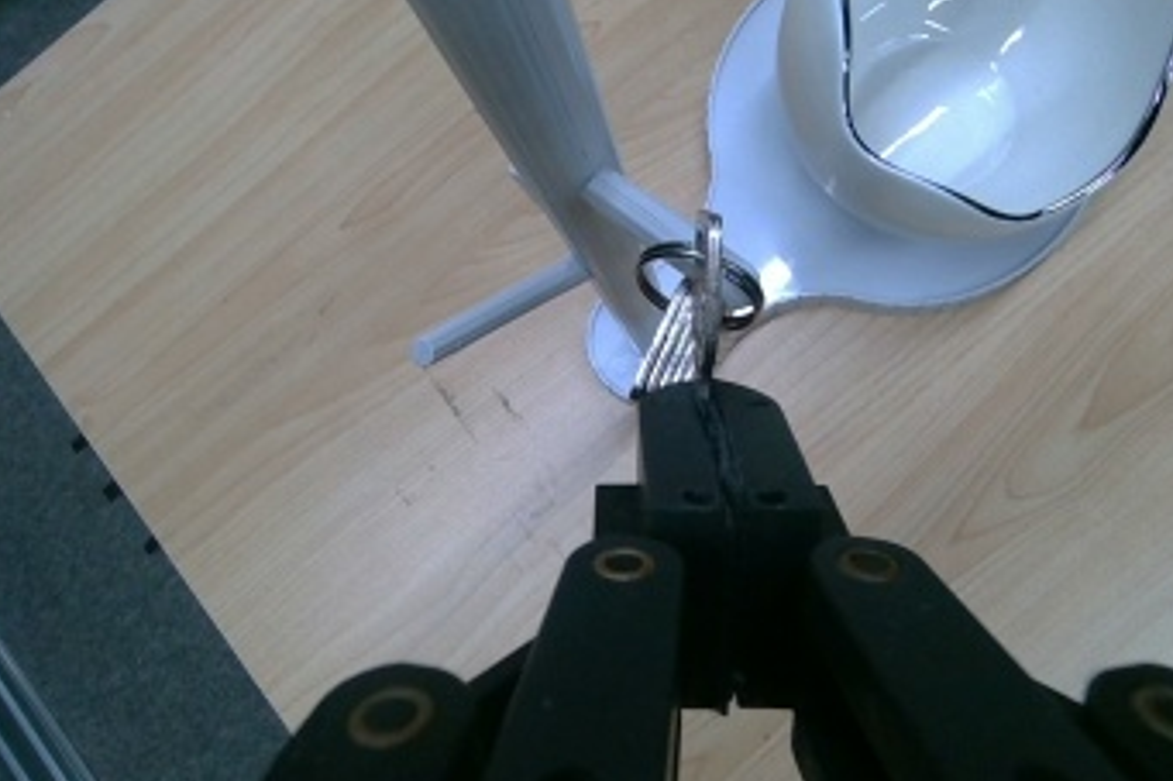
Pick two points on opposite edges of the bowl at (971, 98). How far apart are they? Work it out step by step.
Actual size ≈ 12.5 cm
Edges: (789, 113), (1154, 113)
Size in pixels = 1154 − 789 = 365 px
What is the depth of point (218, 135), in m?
0.366
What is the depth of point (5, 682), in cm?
101.1
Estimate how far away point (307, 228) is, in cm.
35.6
